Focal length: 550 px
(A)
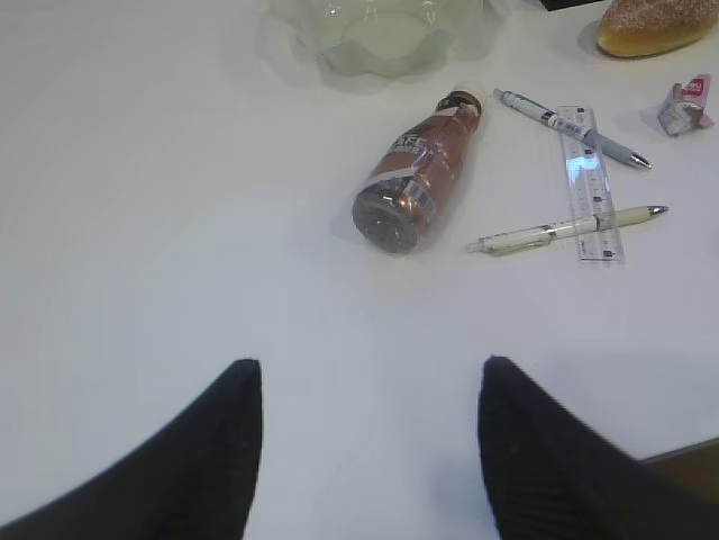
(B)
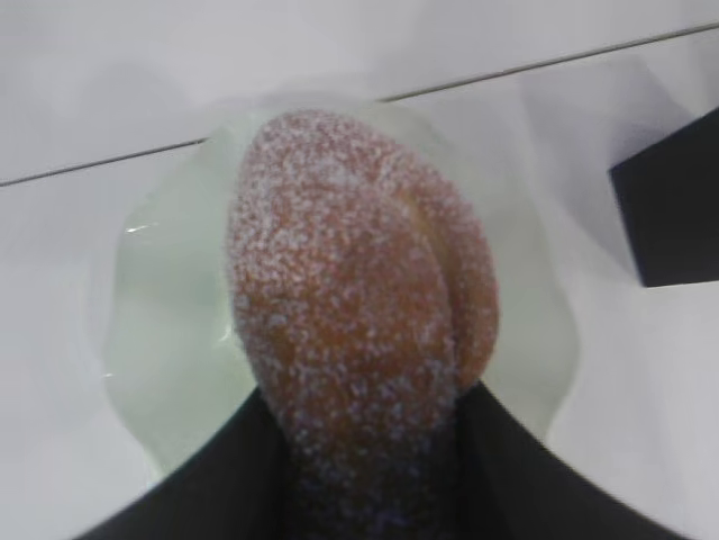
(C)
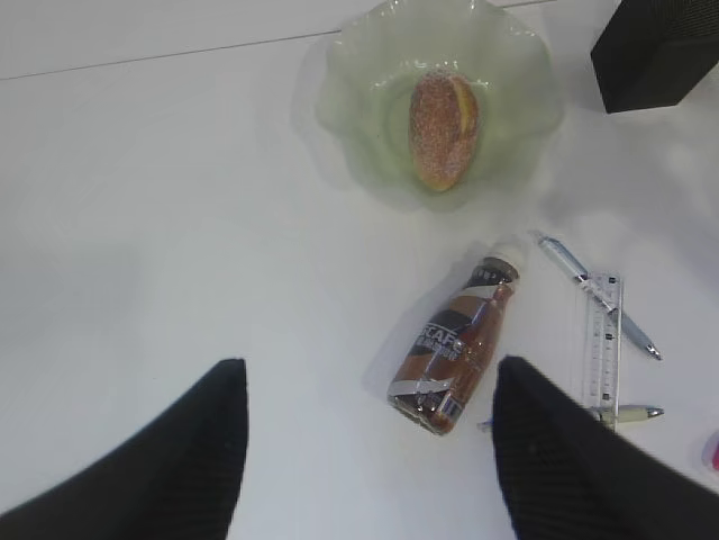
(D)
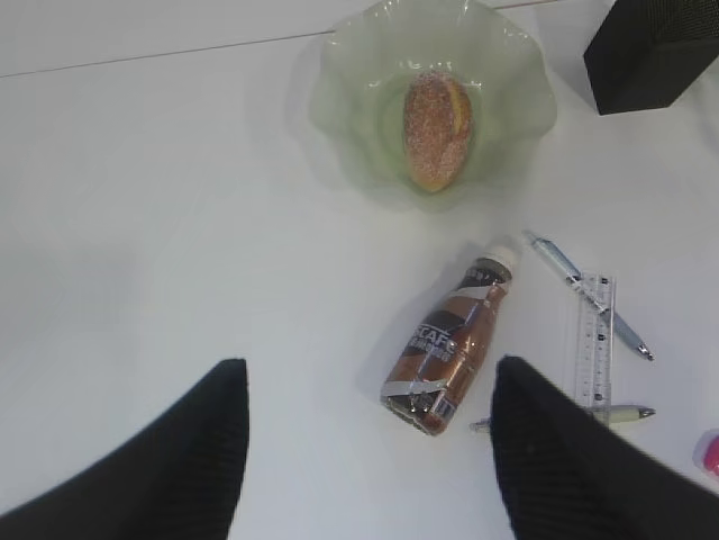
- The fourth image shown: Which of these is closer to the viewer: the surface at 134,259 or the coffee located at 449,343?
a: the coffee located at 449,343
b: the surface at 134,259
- a: the coffee located at 449,343
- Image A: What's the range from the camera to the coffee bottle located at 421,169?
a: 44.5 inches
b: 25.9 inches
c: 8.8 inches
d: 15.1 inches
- d: 15.1 inches
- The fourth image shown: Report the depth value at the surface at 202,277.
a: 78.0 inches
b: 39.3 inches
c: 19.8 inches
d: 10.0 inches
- c: 19.8 inches
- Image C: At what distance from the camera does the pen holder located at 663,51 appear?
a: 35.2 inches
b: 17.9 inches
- b: 17.9 inches
